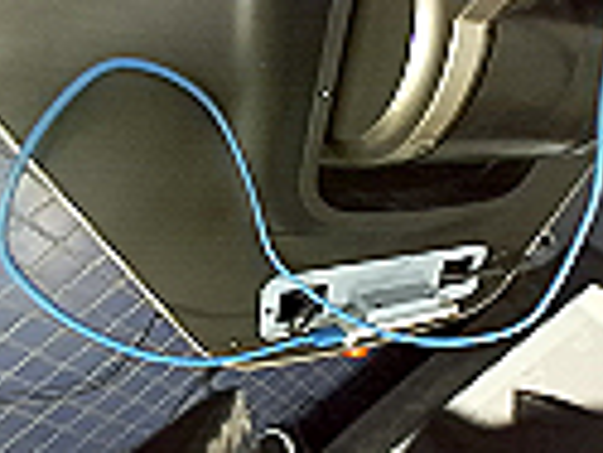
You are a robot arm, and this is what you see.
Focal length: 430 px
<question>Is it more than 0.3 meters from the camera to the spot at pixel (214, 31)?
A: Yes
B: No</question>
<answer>B</answer>
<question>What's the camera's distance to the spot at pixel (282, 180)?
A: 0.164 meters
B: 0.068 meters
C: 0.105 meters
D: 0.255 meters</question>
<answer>D</answer>
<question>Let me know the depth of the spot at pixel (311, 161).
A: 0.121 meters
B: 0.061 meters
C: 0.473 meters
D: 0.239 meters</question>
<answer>D</answer>
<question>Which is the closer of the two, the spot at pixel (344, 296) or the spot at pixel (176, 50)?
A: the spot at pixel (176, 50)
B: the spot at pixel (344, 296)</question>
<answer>A</answer>
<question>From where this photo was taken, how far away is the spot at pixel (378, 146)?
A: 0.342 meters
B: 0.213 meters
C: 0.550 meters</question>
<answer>B</answer>
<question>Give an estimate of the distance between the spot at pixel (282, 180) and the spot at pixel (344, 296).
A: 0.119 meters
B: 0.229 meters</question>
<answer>A</answer>
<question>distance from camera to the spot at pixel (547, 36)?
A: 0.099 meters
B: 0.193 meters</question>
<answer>B</answer>
